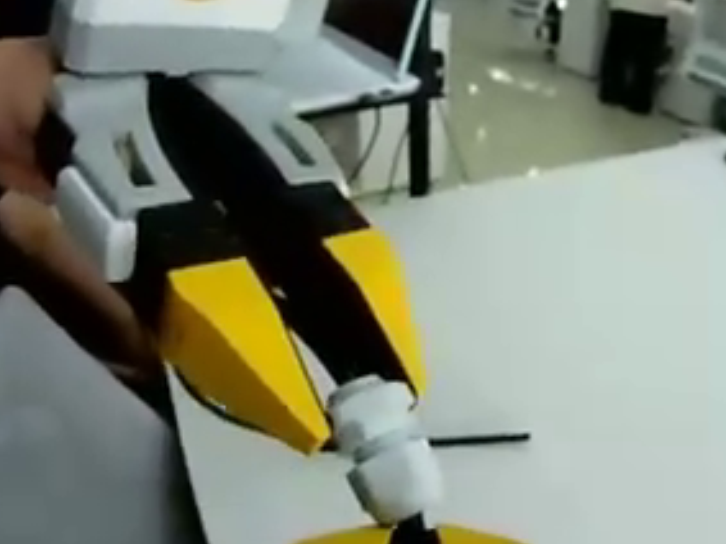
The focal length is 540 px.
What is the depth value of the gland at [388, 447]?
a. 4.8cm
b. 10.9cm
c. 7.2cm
b.
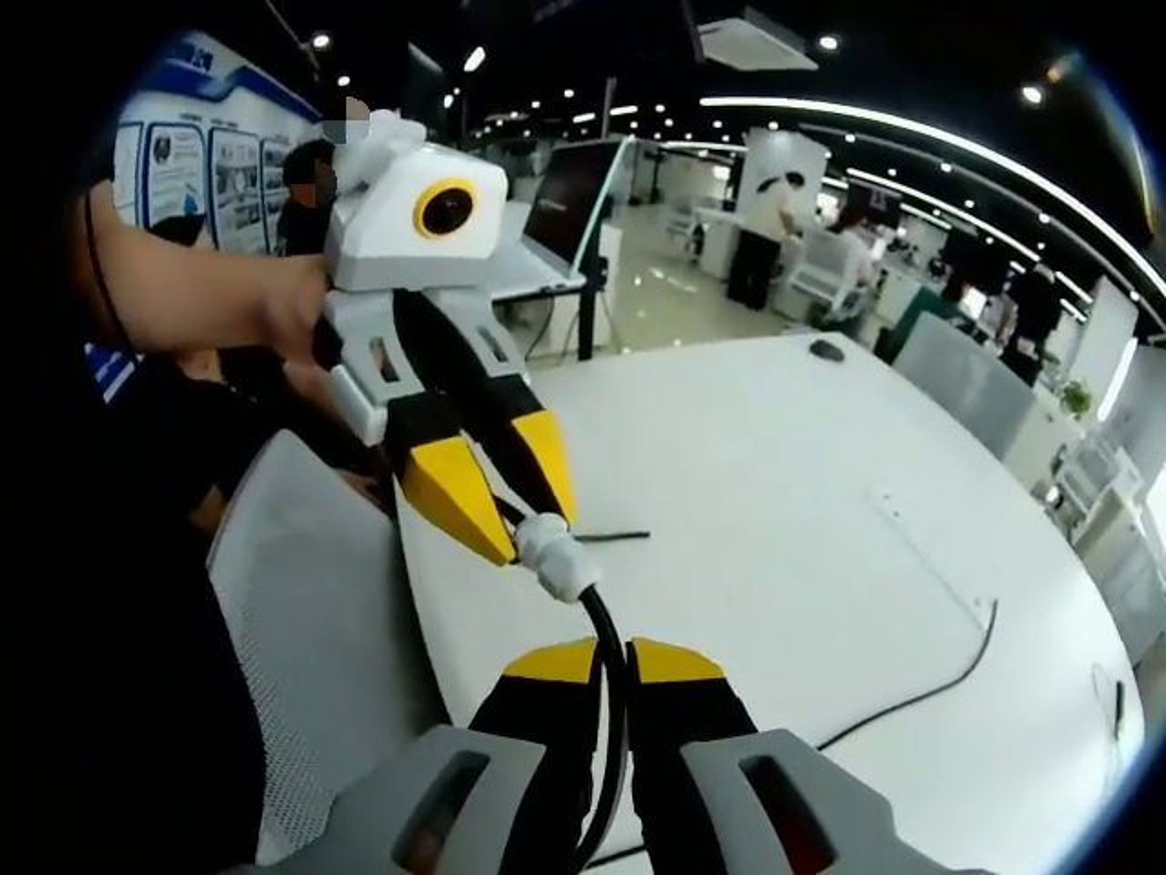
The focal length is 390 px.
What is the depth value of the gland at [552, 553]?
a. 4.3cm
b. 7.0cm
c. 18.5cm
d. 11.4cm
d.
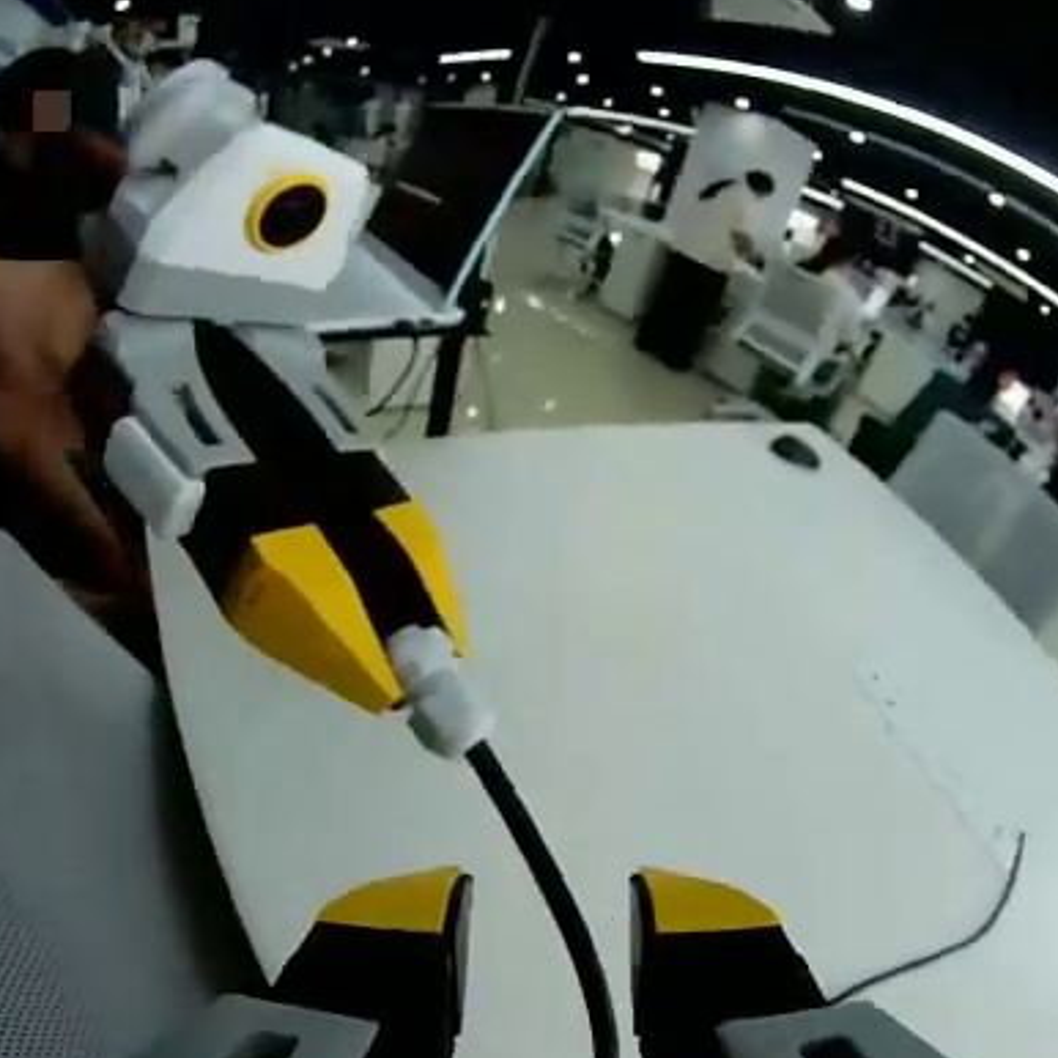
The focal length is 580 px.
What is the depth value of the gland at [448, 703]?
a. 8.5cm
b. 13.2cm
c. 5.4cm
b.
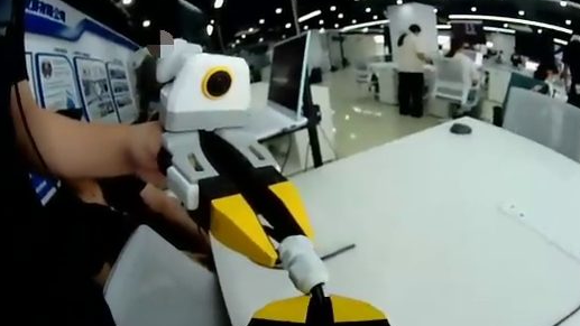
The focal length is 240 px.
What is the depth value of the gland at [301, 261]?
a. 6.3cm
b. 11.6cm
b.
